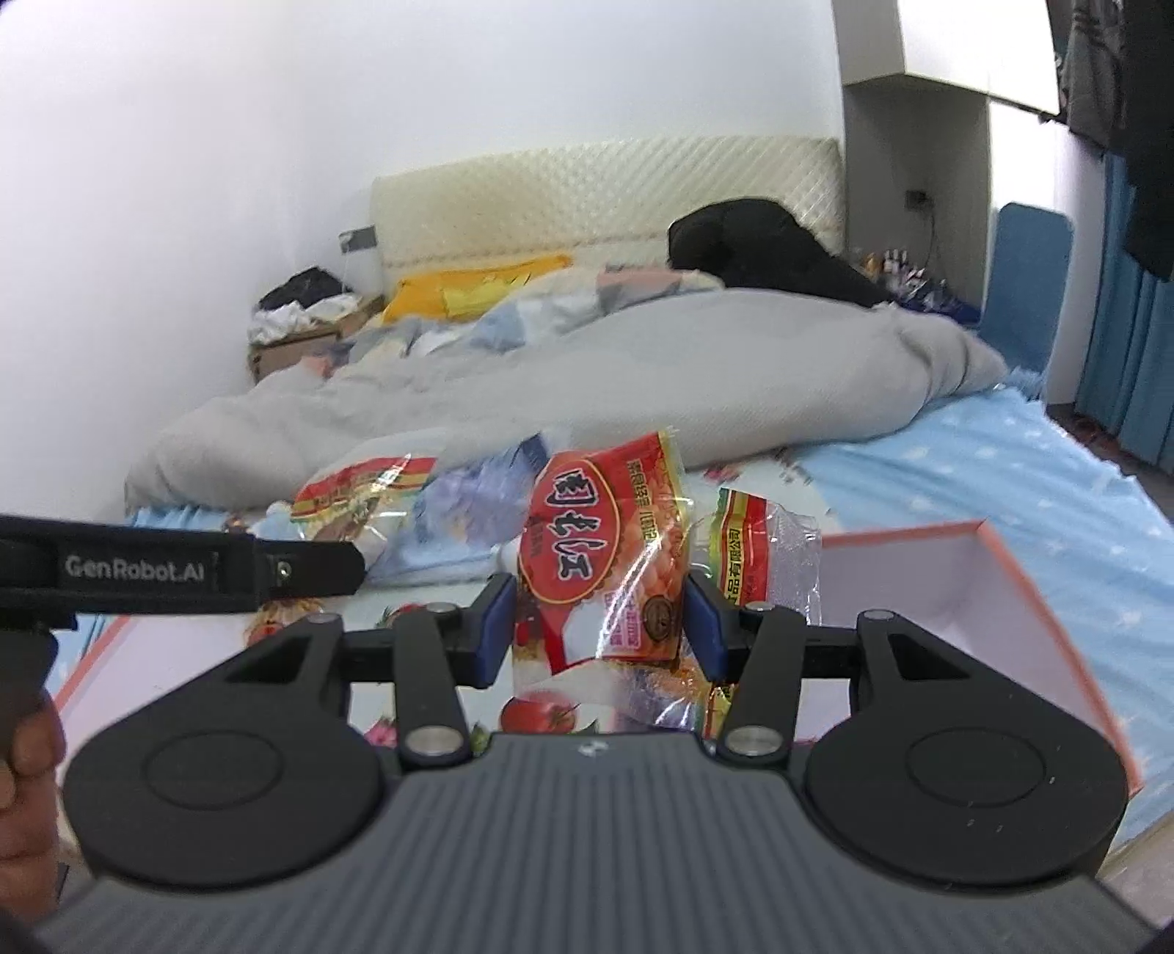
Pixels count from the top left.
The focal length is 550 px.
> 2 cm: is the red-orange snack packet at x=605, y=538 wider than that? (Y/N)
Y.
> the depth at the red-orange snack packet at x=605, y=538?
Around 14.2 cm.
